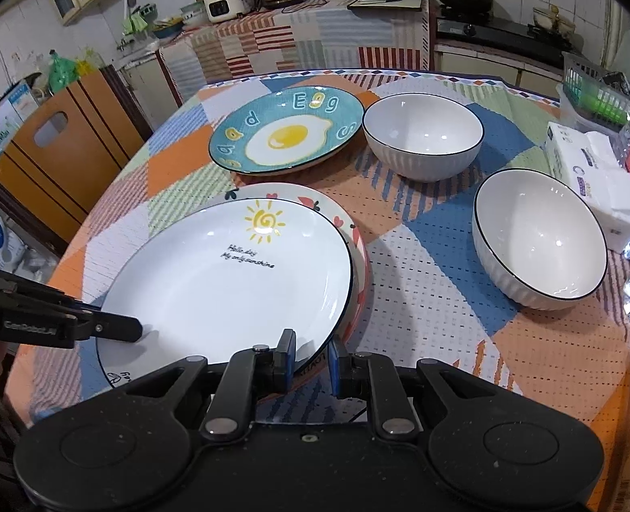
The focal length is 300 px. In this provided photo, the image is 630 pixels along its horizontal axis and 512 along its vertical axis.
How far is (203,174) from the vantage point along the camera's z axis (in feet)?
1.216

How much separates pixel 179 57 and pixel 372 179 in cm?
152.5

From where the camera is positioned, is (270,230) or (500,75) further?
(500,75)

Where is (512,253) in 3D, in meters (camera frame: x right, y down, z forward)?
(0.165, -0.005, 0.215)

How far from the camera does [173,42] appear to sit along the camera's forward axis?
3.885 feet

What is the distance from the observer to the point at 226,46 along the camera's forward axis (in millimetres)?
1121

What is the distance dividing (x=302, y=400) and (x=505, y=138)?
377 millimetres

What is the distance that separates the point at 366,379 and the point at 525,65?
1.299m

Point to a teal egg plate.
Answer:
(287, 127)

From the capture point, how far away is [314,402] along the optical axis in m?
0.192

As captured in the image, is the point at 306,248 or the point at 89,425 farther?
the point at 306,248

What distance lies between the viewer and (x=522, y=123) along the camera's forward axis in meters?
0.322

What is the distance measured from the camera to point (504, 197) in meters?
0.207

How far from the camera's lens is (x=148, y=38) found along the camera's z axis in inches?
58.12

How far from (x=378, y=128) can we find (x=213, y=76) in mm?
1396

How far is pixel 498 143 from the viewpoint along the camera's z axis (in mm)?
305

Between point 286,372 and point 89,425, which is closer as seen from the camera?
point 89,425

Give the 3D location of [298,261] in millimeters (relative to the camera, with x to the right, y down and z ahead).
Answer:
(-12, 4, 211)

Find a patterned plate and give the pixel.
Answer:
[356,250]
